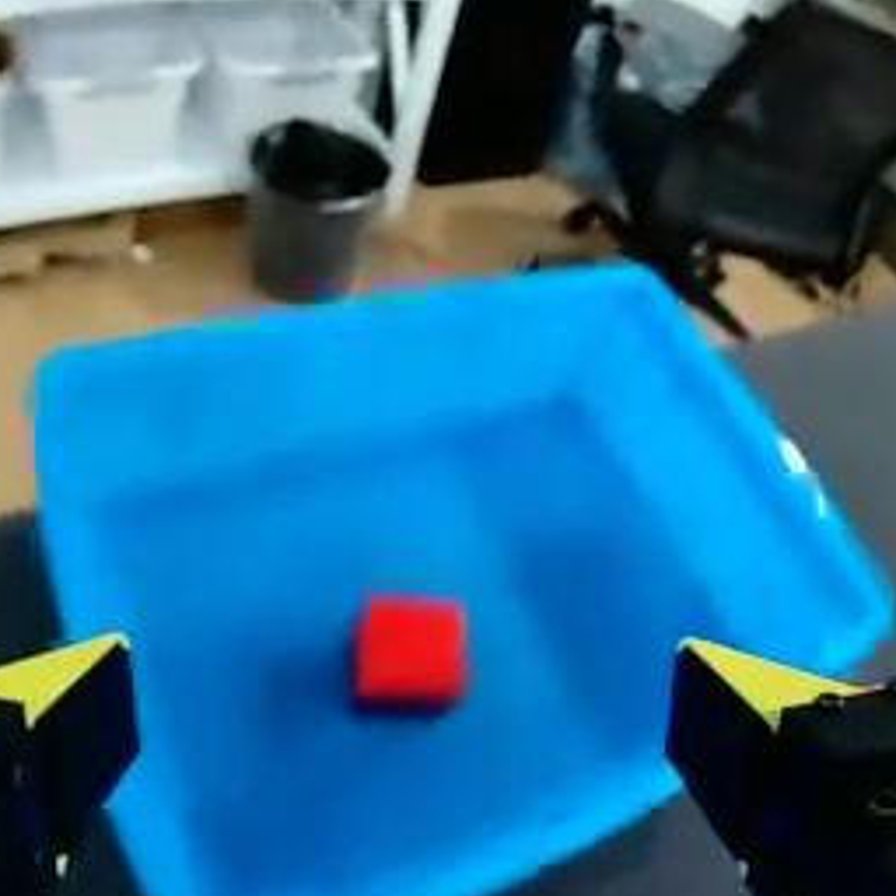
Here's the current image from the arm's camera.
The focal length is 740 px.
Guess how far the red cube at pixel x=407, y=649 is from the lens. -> approx. 20.0 cm
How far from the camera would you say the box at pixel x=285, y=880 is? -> approx. 17.4 cm
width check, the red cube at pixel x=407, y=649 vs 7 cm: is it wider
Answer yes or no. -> no
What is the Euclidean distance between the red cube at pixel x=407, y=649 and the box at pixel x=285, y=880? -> approx. 7.9 cm
